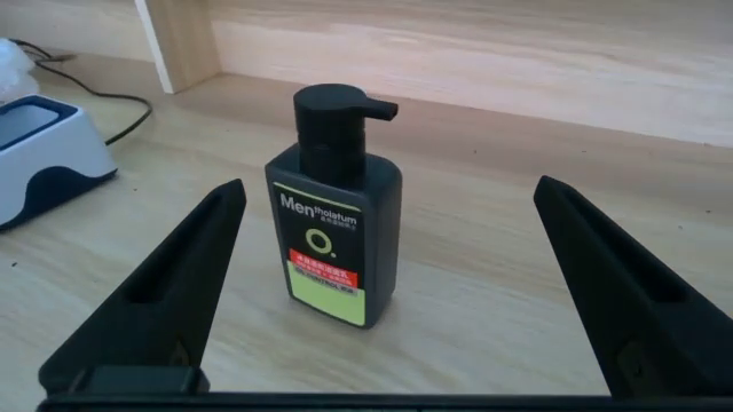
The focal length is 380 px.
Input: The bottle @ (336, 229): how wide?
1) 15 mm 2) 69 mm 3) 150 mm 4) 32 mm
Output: 2
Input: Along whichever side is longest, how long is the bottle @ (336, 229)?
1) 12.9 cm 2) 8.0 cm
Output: 1
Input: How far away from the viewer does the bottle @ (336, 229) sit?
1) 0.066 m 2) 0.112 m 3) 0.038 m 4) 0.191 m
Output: 4
